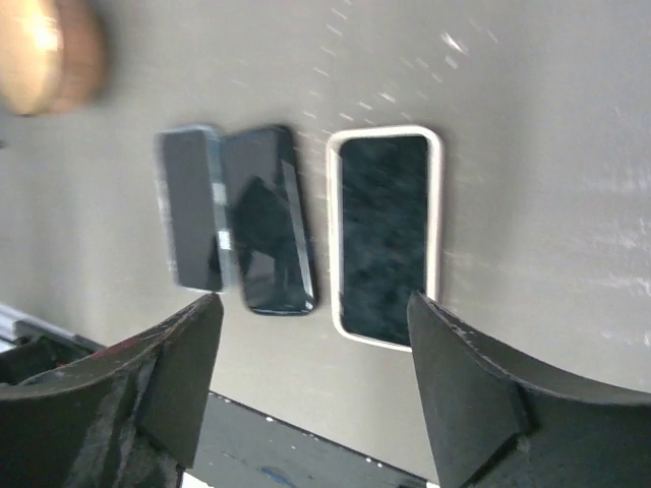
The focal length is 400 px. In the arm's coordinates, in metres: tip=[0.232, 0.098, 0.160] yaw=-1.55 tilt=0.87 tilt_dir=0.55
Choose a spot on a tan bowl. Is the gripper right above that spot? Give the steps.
Tan bowl: pixel (47, 52)
Where the gripper would land: (420, 252)
Gap right in the picture ≈ -0.310 m
Gap up in the picture ≈ 0.153 m
Picture right, in the arm's axes = (cos(yaw), sin(yaw)) = (cos(-1.55), sin(-1.55)) = (0.021, -1.000)
Picture up, in the arm's axes = (-sin(yaw), cos(yaw)) = (1.000, 0.021)
Move = gap right × picture right + gap up × picture up = -0.310 × (0.021, -1.000) + 0.153 × (1.000, 0.021) = (0.146, 0.313) m
Target = tip + move = (0.232, 0.098) + (0.146, 0.313) = (0.378, 0.411) m
Distance to move = √(0.146² + 0.313²) = 0.345 m
Lined up (within 0.02 m)? 0.345 ≥ 0.02, so no
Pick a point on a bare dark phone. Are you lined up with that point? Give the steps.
Bare dark phone: pixel (265, 218)
Where the gripper would land: (420, 252)
Gap right in the picture ≈ -0.126 m
Gap up in the picture ≈ 0.017 m
Picture right, in the arm's axes = (cos(yaw), sin(yaw)) = (cos(-1.55), sin(-1.55)) = (0.021, -1.000)
Picture up, in the arm's axes = (-sin(yaw), cos(yaw)) = (1.000, 0.021)
Move = gap right × picture right + gap up × picture up = -0.126 × (0.021, -1.000) + 0.017 × (1.000, 0.021) = (0.014, 0.126) m
Target = tip + move = (0.232, 0.098) + (0.014, 0.126) = (0.246, 0.224) m
Distance to move = √(0.014² + 0.126²) = 0.127 m
Lined up (within 0.02 m)? 0.127 ≥ 0.02, so no
